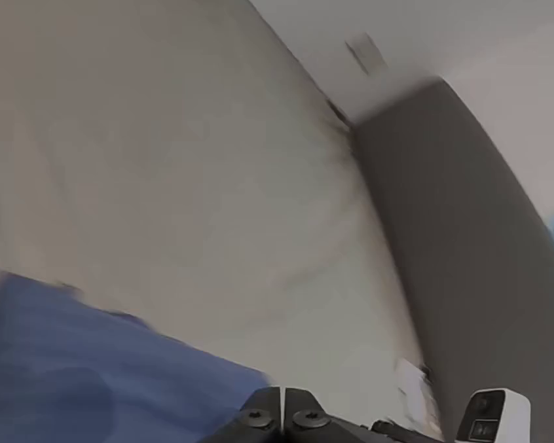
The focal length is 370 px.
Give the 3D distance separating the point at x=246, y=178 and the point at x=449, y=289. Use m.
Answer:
It's about 0.778 m.
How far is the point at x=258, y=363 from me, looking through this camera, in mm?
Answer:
I'd estimate 386 mm.
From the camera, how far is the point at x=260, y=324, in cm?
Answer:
The point at x=260, y=324 sits about 42.4 cm away.
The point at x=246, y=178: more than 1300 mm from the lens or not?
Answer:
No.
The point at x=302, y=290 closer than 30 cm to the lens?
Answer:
No.
